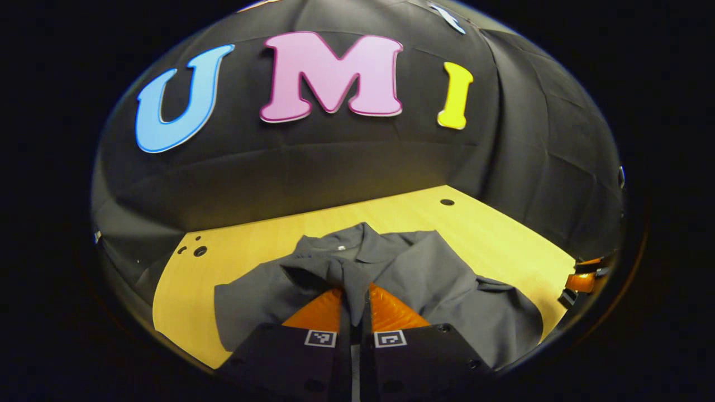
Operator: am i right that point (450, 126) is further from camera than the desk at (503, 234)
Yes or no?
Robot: yes
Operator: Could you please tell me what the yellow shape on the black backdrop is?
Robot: It is a yellow letter I.
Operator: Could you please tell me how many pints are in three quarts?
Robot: Six pints
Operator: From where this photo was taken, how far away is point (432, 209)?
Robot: 53.4 centimetres
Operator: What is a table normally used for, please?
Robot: Placing or working on things
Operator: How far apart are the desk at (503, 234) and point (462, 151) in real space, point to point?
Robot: 39.1 centimetres
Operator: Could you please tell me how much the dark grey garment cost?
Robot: I'm afraid the photo doesn't show what the garment cost, so I can't tell.
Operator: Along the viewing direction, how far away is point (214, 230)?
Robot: 45.0 centimetres
